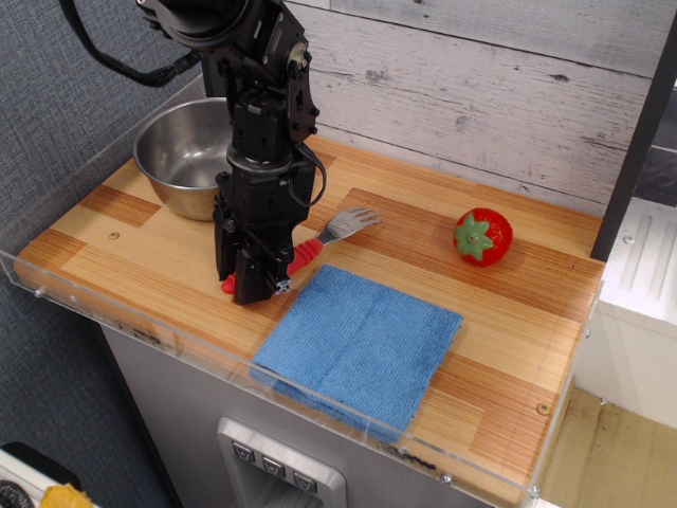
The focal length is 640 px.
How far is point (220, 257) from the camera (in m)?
0.45
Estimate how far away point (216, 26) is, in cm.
27.2
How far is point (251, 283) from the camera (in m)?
0.42
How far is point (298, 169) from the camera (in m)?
0.40
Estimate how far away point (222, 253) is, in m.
0.45
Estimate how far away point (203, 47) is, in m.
0.28
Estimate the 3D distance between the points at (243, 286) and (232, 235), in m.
0.04
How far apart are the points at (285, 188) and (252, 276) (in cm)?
6.1
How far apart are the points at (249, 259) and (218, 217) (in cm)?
5.0
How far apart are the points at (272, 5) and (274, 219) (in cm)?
14.3
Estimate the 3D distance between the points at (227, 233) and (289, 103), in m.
0.12
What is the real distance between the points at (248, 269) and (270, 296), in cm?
4.1
